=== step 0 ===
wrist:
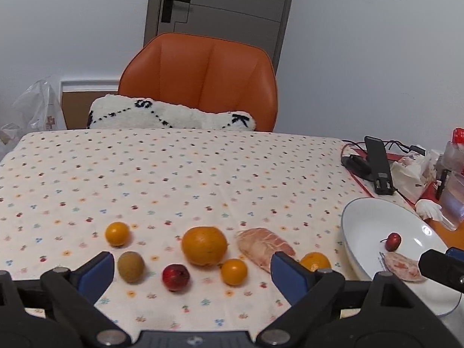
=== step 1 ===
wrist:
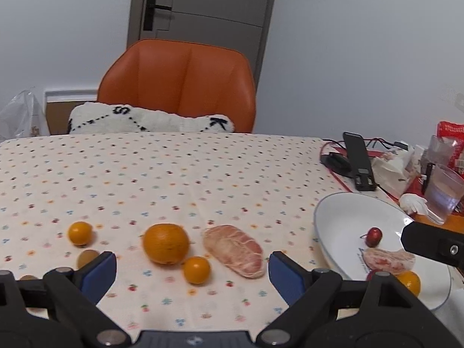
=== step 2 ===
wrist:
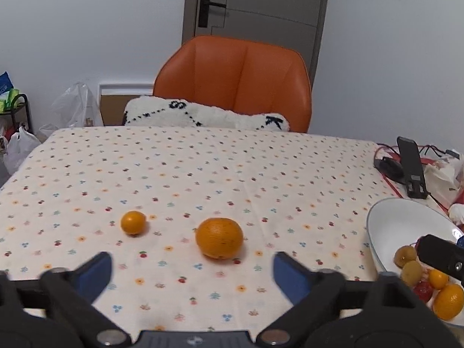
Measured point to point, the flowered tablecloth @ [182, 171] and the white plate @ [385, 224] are 0.281m apart.
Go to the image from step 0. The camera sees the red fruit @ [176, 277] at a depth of 0.232m.
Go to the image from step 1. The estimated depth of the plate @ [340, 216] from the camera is 0.333m.
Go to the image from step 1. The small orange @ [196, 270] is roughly 0.025m across.
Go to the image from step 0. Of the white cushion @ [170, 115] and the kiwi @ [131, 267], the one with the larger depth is the white cushion.
